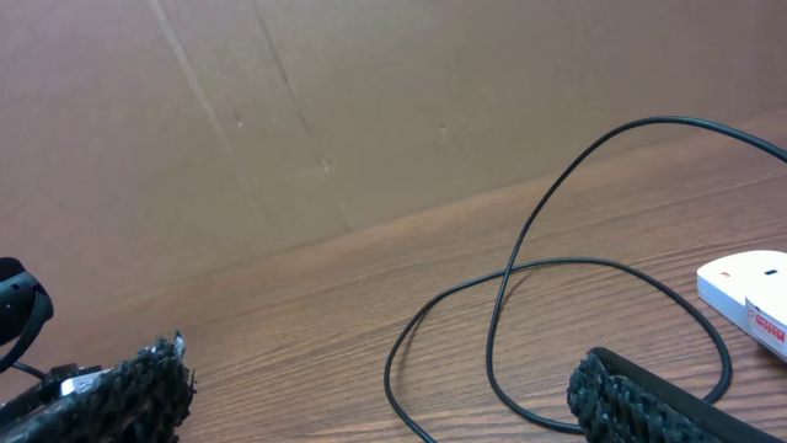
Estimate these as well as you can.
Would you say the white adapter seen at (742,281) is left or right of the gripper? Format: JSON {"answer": "right"}
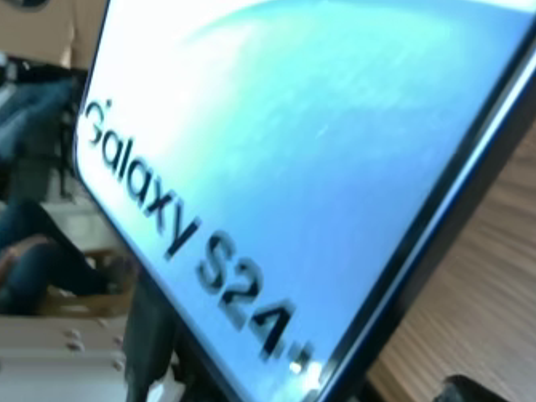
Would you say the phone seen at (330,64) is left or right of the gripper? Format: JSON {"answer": "right"}
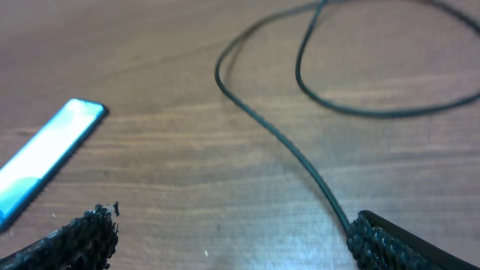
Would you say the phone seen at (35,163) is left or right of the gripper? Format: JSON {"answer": "left"}
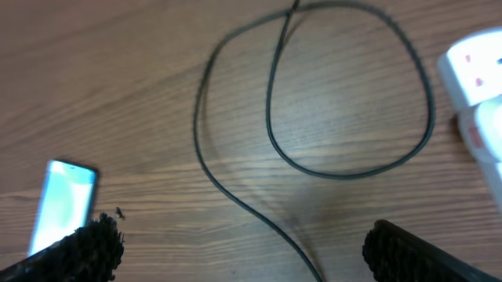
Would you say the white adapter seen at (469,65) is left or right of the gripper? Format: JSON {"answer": "right"}
